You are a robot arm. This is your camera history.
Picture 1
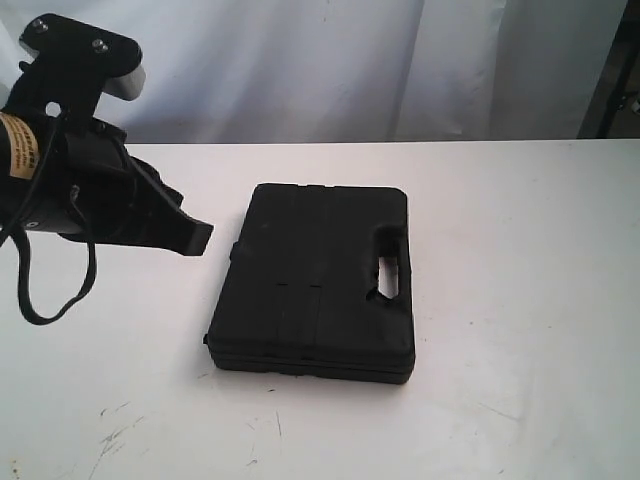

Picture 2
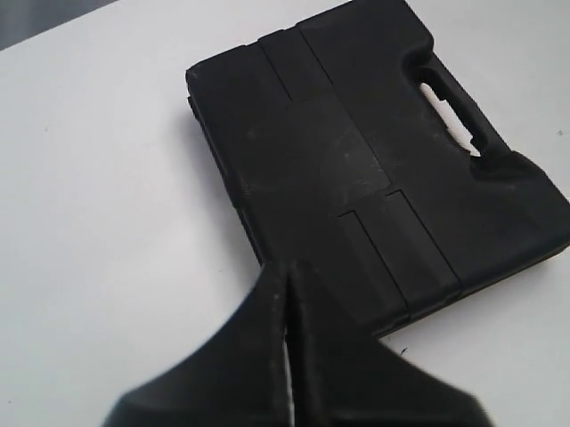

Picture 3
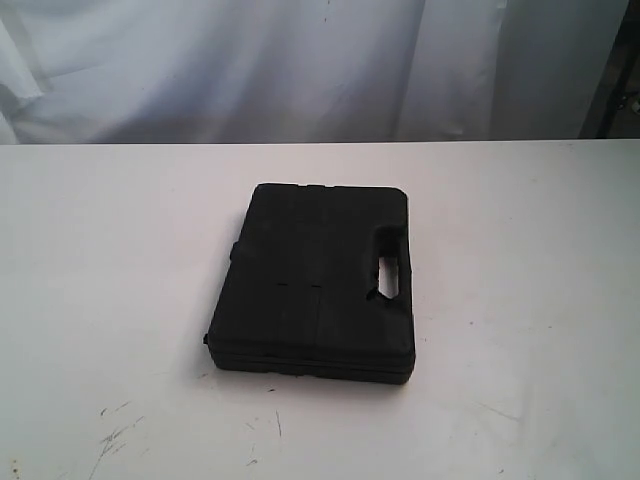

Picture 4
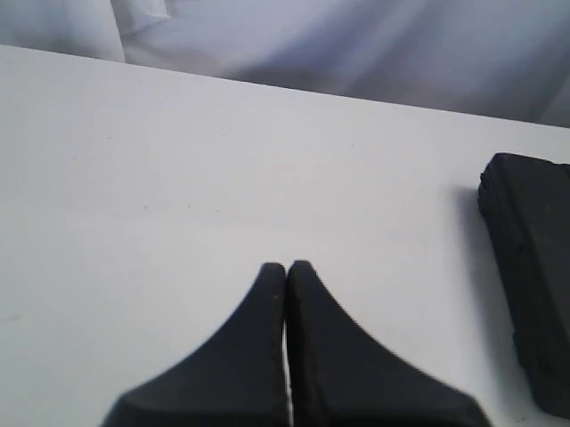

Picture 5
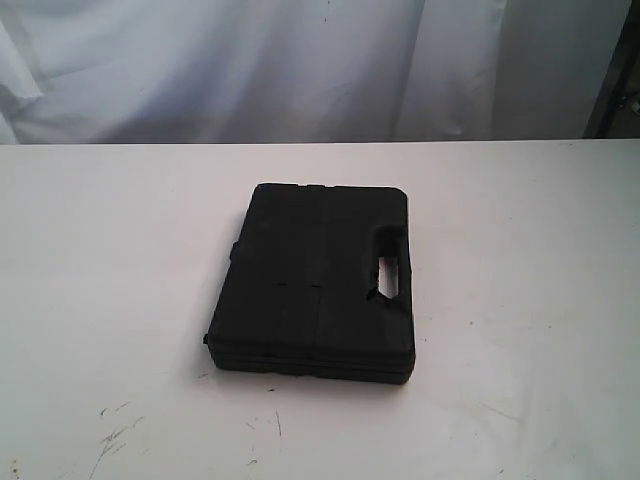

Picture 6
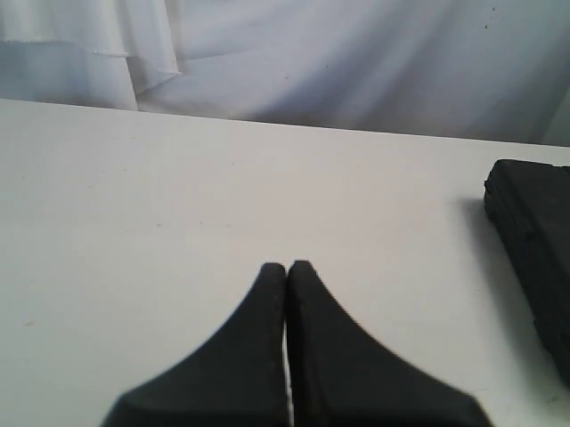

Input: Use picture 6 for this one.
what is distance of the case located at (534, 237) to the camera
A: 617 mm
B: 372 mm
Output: B
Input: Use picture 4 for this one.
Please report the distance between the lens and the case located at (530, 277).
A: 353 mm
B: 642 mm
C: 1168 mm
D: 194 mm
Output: A
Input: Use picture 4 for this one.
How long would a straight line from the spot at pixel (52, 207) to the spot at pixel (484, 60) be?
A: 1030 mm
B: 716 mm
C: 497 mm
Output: B
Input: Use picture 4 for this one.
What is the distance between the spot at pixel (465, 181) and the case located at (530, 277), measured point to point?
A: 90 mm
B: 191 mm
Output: B
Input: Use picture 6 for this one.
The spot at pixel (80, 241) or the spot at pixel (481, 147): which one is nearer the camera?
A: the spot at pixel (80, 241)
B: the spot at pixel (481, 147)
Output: A
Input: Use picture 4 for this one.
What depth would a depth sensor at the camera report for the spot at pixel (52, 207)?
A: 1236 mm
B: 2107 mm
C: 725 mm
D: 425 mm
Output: D
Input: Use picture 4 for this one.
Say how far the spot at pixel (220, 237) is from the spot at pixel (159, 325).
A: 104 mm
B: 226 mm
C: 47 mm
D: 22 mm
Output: A
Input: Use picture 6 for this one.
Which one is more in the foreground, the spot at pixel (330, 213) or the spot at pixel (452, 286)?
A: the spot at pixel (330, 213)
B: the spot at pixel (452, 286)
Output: B
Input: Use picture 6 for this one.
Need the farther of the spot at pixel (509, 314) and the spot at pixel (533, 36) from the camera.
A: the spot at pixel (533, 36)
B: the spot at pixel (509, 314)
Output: A
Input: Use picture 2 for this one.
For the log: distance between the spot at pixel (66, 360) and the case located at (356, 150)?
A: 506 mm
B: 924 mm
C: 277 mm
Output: C
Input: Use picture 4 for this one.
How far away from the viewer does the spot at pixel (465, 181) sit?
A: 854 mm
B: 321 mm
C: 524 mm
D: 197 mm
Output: C
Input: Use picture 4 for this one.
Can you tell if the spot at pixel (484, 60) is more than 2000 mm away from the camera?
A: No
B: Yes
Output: A
